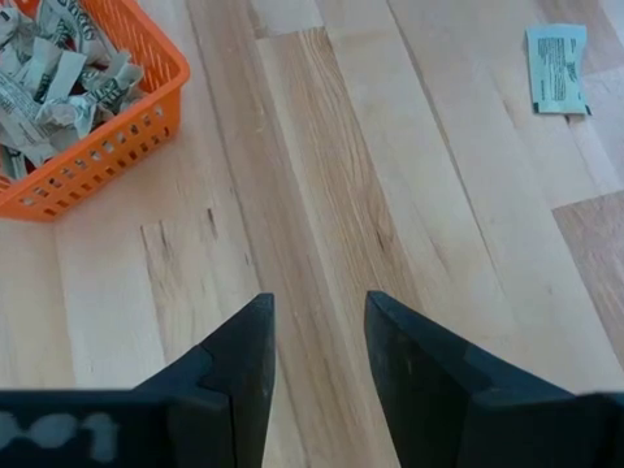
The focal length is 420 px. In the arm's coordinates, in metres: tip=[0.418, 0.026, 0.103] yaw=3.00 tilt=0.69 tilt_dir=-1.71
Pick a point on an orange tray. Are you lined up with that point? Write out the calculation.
Orange tray: pixel (115, 124)
Where the gripper would land if lowered straight down: (308, 347)
Gap right in the image: about -0.082 m
Gap up in the image: about 0.085 m
Image right, in the arm's axes = (cos(yaw), sin(yaw)) = (cos(3.00), sin(3.00)) = (-0.990, 0.141)
Image up, in the arm's axes = (-sin(yaw), cos(yaw)) = (-0.141, -0.990)
Move = gap right * image right + gap up * image up = -0.082 * (-0.990, 0.141) + 0.085 * (-0.141, -0.990) = (0.069, -0.096) m
Target = tip + move = (0.418, 0.026) + (0.069, -0.096) = (0.487, -0.070) m
Distance to move = sqrt(0.069^2 + (-0.096)^2) = 0.118 m
Lined up (within 0.02 m)? 0.118 >= 0.02, so no
